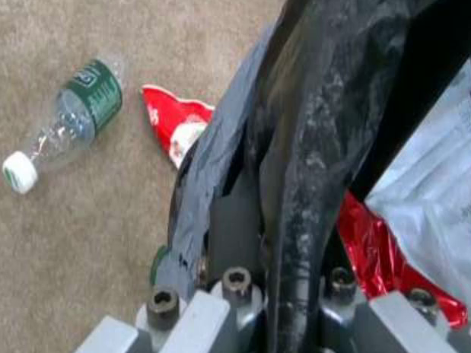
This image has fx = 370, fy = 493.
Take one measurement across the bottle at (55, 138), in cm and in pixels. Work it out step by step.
Real size ≈ 22.1 cm
Opposite edges: (12, 188), (121, 63)
Size in pixels = √((121 − 12)² + (188 − 63)²) = 166 px
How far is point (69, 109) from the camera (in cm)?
43.1
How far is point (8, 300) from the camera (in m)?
0.380
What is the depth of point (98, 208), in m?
0.465
